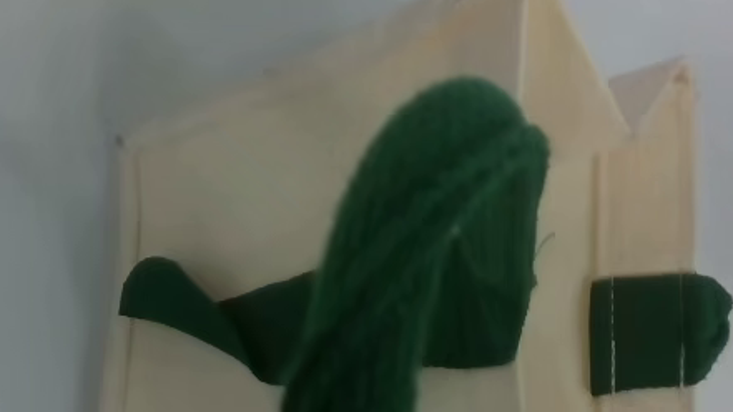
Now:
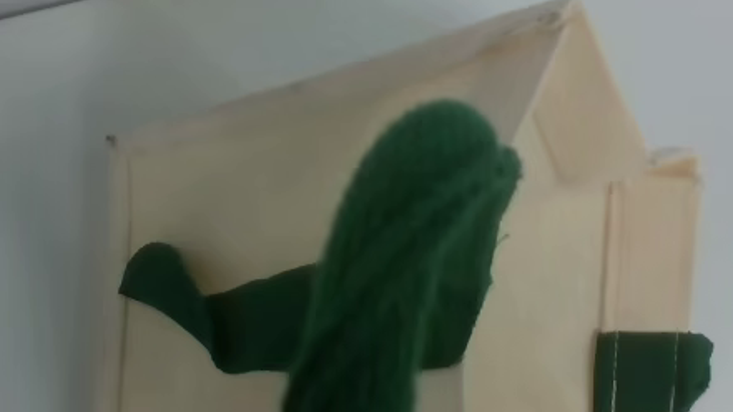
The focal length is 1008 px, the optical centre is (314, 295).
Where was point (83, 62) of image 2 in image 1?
[78, 38]
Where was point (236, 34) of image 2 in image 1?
[237, 8]
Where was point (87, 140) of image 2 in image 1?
[82, 120]
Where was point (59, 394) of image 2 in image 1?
[54, 383]
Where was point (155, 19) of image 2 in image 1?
out of view
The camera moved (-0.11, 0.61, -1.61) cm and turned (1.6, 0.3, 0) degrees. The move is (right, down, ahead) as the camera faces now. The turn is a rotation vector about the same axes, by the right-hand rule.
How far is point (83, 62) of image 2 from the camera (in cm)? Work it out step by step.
In image 1: (78, 38)
Lens distortion: small
Corrected for the turn = (78, 38) rotated by (-1.6, -0.3, 0) degrees = (74, 67)
Shift in x = 74 - 83 = -9 px, too small to triangulate
Estimated depth: about 50.0 cm
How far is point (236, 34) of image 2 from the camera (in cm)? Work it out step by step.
In image 1: (237, 8)
Lens distortion: small
Corrected for the turn = (237, 8) rotated by (-1.6, -0.3, 0) degrees = (232, 38)
Shift in x = 232 - 236 = -4 px, too small to triangulate
Estimated depth: about 50.0 cm
